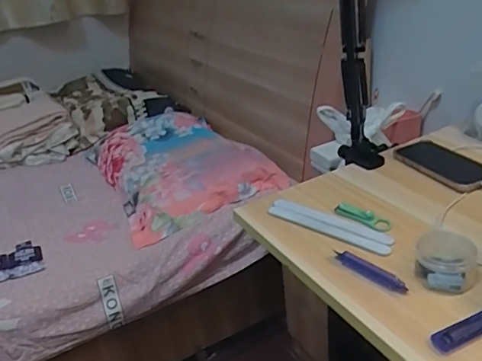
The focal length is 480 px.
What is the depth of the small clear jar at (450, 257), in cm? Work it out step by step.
Edges: (445, 230), (445, 292)
True size ≈ 6.5 cm
Size in pixels = 292 − 230 = 62 px
Depth = focal length × true size ÷ size in pixels = 480 × 6.5 ÷ 62 = 50.3 cm
